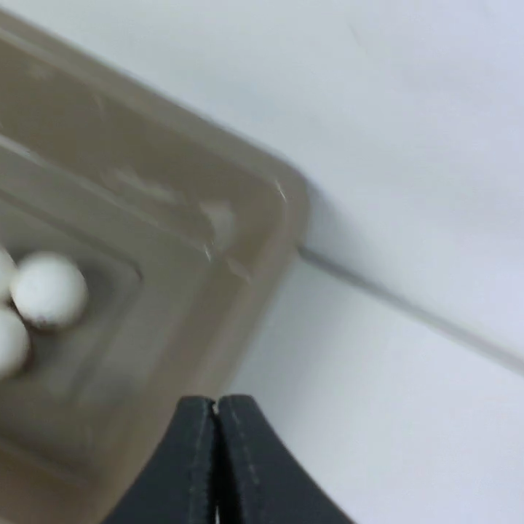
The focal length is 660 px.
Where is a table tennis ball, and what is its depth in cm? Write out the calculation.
Pixel: (50, 286)
Opposite edges: (34, 325), (65, 256)
Apparent span = √((65 - 34)² + (325 - 256)²) = 76 px
True span ≈ 4.2 cm
Depth = focal length × true span / apparent span = 660 × 4.2 / 76 = 36.5 cm
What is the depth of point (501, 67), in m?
0.224
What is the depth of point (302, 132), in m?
0.320
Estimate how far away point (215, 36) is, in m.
0.284
